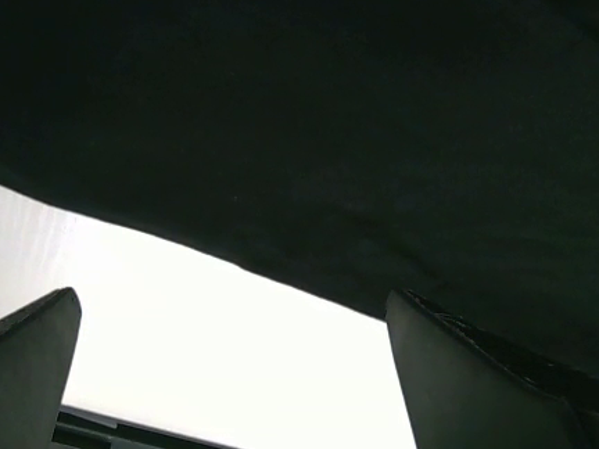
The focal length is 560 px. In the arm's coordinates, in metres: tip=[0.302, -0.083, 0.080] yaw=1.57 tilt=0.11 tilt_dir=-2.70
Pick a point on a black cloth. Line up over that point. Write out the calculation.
Black cloth: pixel (354, 97)
Where the gripper would land: (240, 191)
Offset right in the picture ≈ 0.033 m
Offset up in the picture ≈ 0.030 m
Picture right, in the arm's axes = (cos(yaw), sin(yaw)) = (cos(1.57), sin(1.57)) = (0.001, 1.000)
Picture up, in the arm's axes = (-sin(yaw), cos(yaw)) = (-1.000, 0.001)
Move = offset right × picture right + offset up × picture up = 0.033 × (0.001, 1.000) + 0.030 × (-1.000, 0.001) = (-0.030, 0.033) m
Target = tip + move = (0.302, -0.083) + (-0.030, 0.033) = (0.272, -0.050) m
Length of the move = √((-0.030)² + 0.033²) = 0.045 m
Lined up before the move (within 0.02 m)? 0.045 ≥ 0.02, so no
